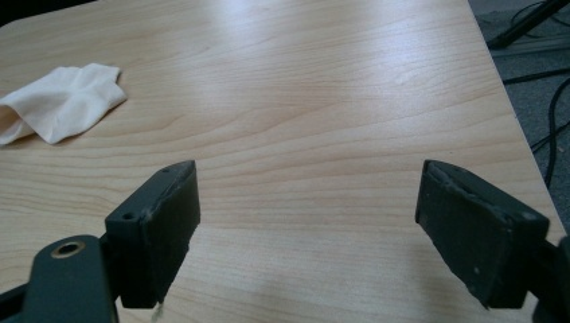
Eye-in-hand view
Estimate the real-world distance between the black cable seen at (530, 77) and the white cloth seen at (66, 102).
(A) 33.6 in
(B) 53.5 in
(B) 53.5 in

